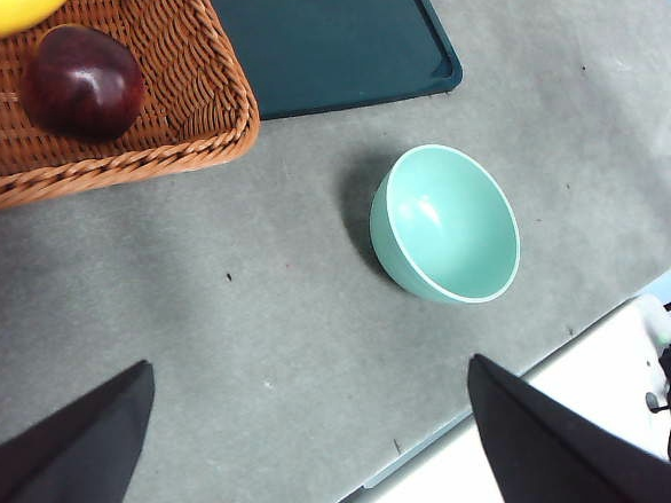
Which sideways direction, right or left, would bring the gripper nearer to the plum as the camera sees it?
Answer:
left
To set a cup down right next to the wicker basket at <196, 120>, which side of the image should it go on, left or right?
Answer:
left
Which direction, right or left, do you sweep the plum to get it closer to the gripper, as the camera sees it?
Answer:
right
